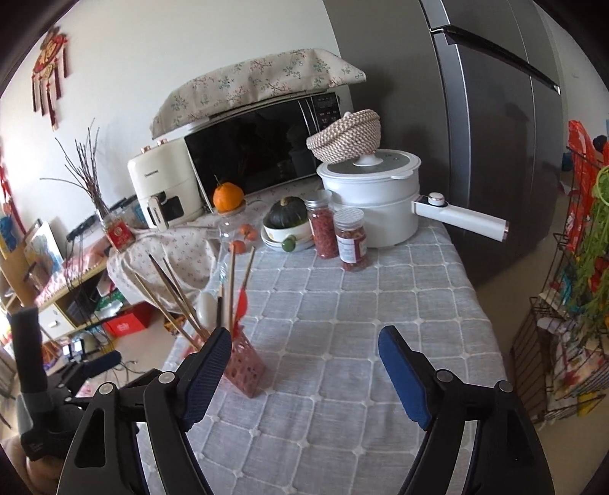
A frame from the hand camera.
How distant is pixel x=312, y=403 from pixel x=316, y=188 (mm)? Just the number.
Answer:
621
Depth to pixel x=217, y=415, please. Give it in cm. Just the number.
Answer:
29.1
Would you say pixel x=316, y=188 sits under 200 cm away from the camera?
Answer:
yes
